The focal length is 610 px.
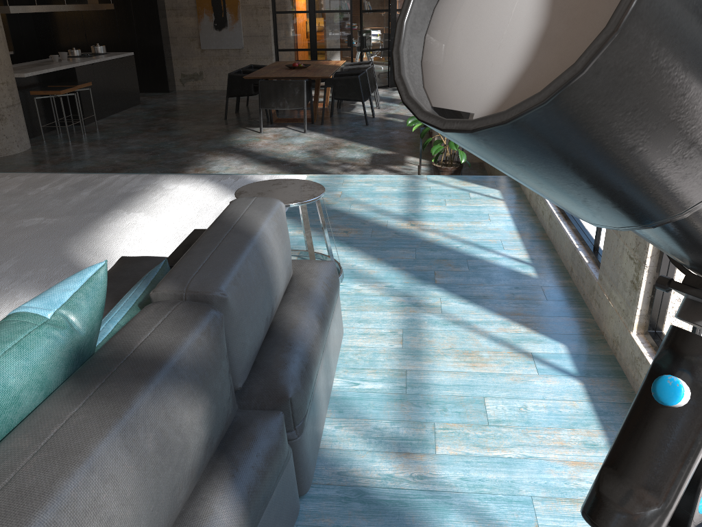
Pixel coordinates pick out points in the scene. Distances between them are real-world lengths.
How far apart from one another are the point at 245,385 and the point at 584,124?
1.59m

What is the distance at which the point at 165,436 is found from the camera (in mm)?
1165

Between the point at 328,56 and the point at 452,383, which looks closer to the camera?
the point at 452,383

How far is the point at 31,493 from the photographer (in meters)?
0.91

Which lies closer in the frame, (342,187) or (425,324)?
(425,324)

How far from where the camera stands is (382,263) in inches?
133

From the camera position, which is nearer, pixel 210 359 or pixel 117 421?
pixel 117 421

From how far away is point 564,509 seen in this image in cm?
174

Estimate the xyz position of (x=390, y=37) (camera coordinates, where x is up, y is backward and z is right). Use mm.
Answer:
(4769, -12836, 832)

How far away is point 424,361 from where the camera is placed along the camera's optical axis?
96.7 inches

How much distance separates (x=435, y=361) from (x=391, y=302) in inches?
21.4

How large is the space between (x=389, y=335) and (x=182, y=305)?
1340 millimetres

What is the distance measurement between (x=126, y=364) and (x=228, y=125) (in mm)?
8778

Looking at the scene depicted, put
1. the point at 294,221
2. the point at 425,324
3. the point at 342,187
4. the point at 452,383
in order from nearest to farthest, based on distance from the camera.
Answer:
1. the point at 452,383
2. the point at 425,324
3. the point at 294,221
4. the point at 342,187

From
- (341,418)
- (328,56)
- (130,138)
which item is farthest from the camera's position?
(328,56)

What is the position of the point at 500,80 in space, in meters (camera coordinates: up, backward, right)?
(0.07, -0.25, 0.06)

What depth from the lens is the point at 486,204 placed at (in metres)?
4.28

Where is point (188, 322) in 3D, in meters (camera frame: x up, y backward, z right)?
(-0.14, -1.39, -0.37)

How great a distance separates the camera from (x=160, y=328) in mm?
1357

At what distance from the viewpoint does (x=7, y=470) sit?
0.95 meters

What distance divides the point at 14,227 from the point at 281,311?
2794mm

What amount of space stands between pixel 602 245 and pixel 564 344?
613 millimetres

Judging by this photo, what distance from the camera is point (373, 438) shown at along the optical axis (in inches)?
80.2
